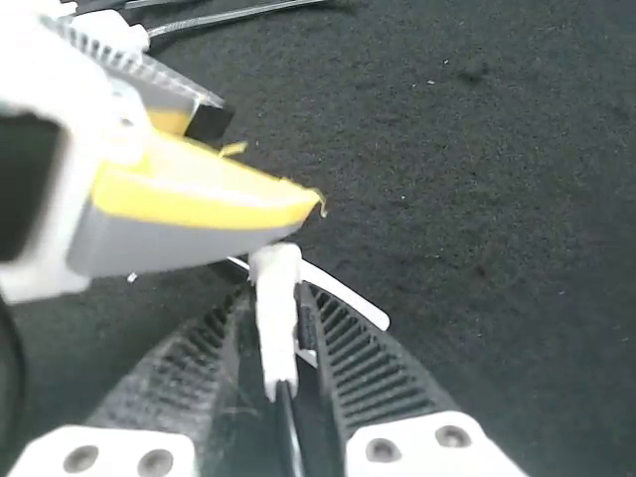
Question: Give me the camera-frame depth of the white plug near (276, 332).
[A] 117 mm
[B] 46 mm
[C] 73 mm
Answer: [A]

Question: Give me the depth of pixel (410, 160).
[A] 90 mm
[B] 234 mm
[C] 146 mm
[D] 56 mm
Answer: [B]

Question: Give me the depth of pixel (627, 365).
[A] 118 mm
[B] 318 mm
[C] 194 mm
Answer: [C]

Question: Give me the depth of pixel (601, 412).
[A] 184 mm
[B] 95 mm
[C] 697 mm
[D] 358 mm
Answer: [A]

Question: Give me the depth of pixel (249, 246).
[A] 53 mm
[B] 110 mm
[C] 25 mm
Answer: [B]

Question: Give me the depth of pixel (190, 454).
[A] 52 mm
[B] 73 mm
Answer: [B]

